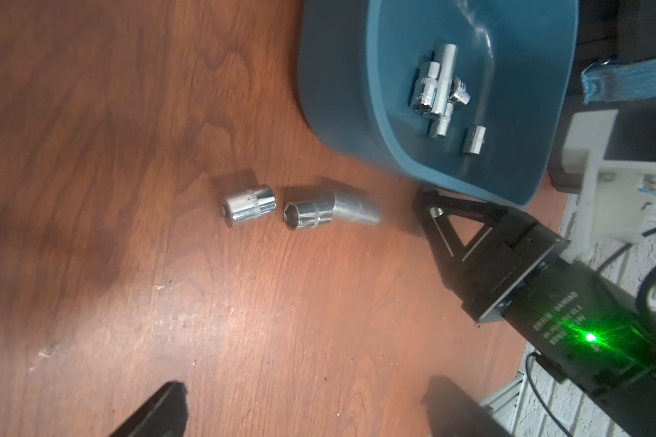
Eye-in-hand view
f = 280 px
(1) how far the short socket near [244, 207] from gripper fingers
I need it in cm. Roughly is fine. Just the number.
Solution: 8
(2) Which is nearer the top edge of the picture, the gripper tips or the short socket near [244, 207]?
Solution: the short socket near [244, 207]
